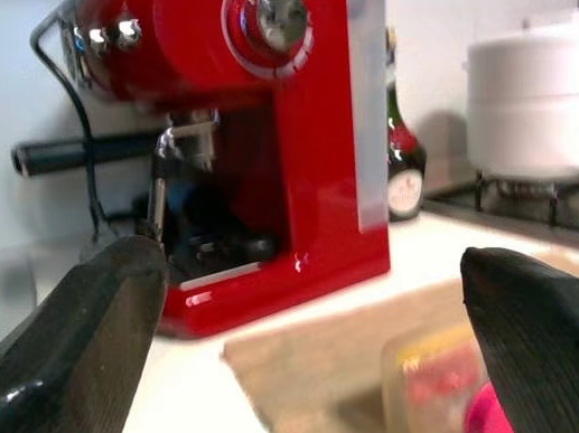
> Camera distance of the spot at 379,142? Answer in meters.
0.420m
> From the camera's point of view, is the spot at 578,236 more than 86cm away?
no
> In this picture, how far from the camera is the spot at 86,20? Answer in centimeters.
32.1cm
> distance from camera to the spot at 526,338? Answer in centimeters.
7.6cm
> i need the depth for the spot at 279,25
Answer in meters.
0.323m
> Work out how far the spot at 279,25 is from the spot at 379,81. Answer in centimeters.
12.0cm
